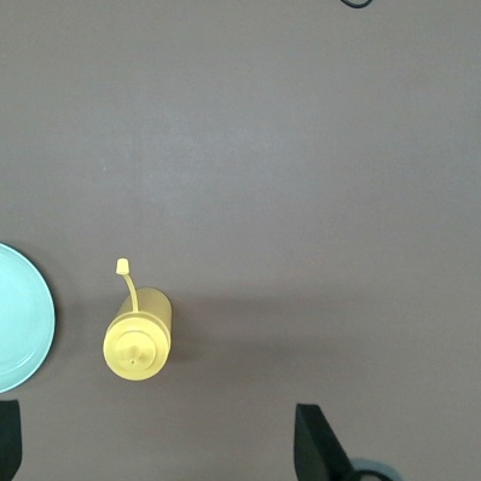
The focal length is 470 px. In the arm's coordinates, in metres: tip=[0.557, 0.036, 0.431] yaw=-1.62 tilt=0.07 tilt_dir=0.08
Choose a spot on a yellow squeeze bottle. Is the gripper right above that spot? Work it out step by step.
Yellow squeeze bottle: at (137, 340)
Going straight down, the gripper lands at: (184, 277)
Error right in the image ≈ -0.041 m
Error up in the image ≈ -0.038 m
Image right, in the arm's axes = (cos(yaw), sin(yaw)) = (cos(-1.62), sin(-1.62)) = (-0.049, -0.999)
Image up, in the arm's axes = (-sin(yaw), cos(yaw)) = (0.999, -0.049)
Move = error right × image right + error up × image up = -0.041 × (-0.049, -0.999) + (-0.038) × (0.999, -0.049) = (-0.036, 0.043) m
Goal = tip + move = (0.557, 0.036) + (-0.036, 0.043) = (0.521, 0.079) m
Distance to move = √((-0.036)² + 0.043²) = 0.056 m
Lined up (within 0.02 m)? 0.056 ≥ 0.02, so no
